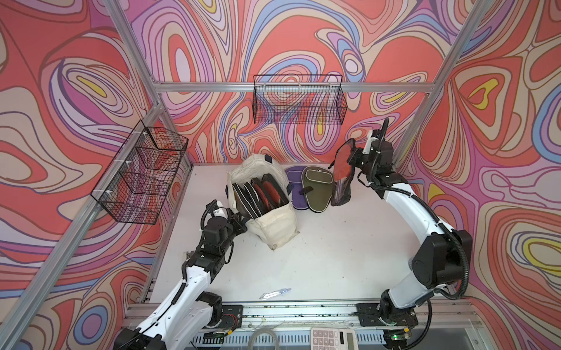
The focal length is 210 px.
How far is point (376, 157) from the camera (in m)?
0.632
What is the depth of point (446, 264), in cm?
45.5
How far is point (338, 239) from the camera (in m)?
0.924
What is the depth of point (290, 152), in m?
1.217
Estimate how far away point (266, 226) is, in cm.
76.0
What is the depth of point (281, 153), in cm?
121.6
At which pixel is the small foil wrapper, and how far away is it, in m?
(266, 295), 0.793 m
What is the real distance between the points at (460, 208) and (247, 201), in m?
0.808
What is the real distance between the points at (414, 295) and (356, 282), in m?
0.284
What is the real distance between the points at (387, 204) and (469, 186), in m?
0.339
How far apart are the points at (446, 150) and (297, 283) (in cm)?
80.6
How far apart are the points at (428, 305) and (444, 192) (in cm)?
44.6
